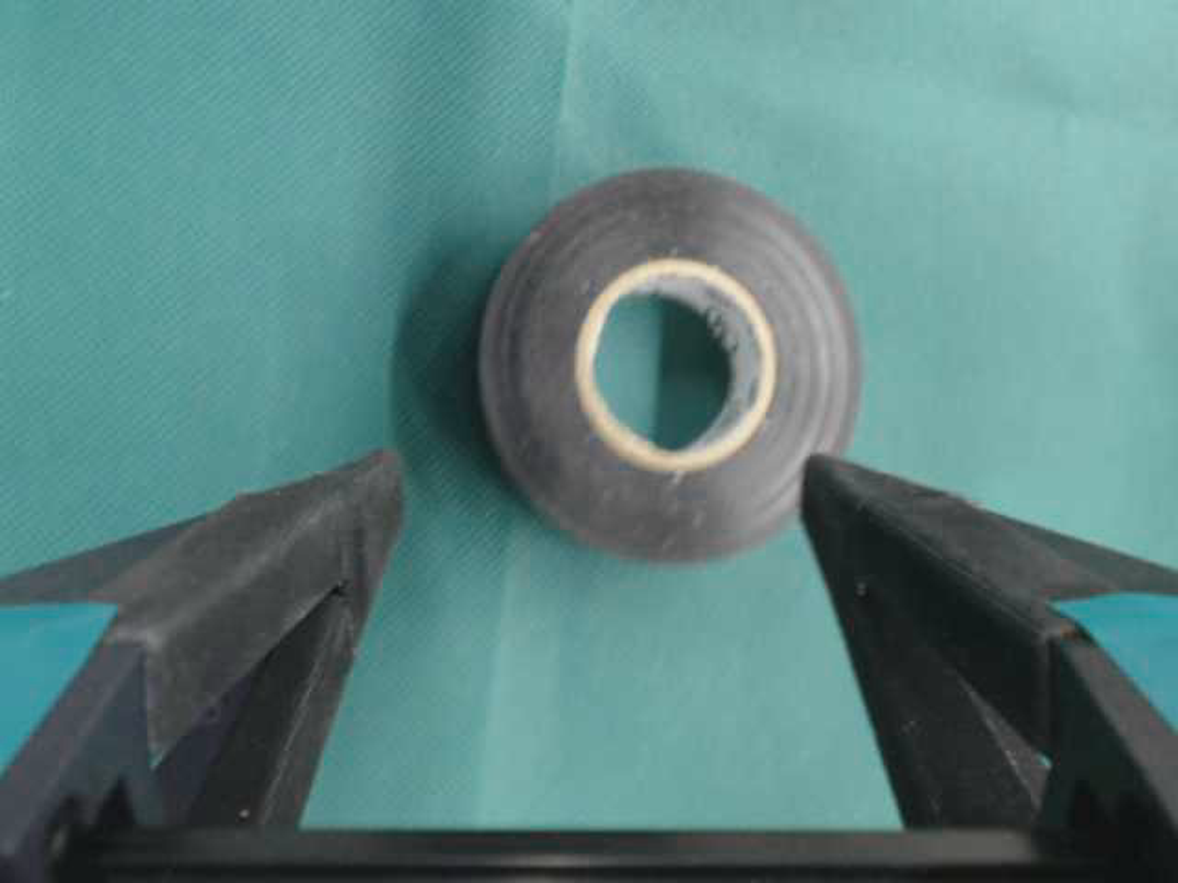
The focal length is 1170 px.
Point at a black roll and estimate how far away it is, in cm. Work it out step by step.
Pixel: (692, 238)
Endpoints: (551, 515), (783, 214)
Apparent size = √((783 - 551)² + (515 - 214)²) = 380 px
True size ≈ 6.8 cm
Depth = focal length × true size / apparent size = 1170 × 6.8 / 380 = 20.9 cm
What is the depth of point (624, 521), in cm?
20.1
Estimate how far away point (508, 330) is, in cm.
19.9
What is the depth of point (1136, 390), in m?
0.244
